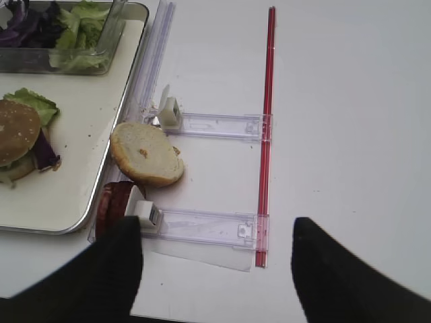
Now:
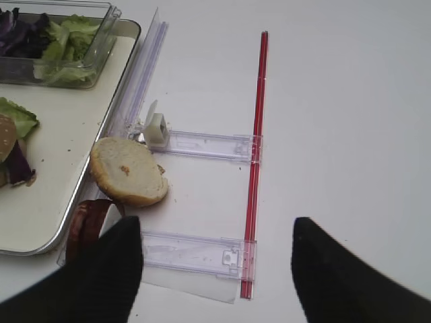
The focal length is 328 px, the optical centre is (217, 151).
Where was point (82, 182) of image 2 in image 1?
[104, 166]
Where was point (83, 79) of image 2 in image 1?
[96, 65]
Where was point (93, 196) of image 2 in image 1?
[116, 178]
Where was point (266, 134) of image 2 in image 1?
[275, 113]
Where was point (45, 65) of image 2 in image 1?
[60, 54]
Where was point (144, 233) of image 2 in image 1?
[164, 211]
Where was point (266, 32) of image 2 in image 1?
[273, 7]
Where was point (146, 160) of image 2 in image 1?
[162, 143]
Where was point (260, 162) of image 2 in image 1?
[271, 140]
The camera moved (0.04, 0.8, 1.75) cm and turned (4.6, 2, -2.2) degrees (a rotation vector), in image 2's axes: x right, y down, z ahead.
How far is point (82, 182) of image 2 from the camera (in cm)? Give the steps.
Same point in image 1: (104, 166)
Lens distortion: small
Corrected for the turn = (104, 166) rotated by (-4.6, -2, 2.2) degrees = (89, 188)
Shift in x = 89 − 82 = 7 px, too small to triangulate
Depth ≈ 36.0 cm
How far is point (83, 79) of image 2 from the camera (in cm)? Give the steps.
Same point in image 1: (96, 65)
Lens distortion: small
Corrected for the turn = (96, 65) rotated by (-4.6, -2, 2.2) degrees = (88, 87)
Shift in y = 87 − 79 = 8 px, too small to triangulate
Depth ≈ 44.2 cm
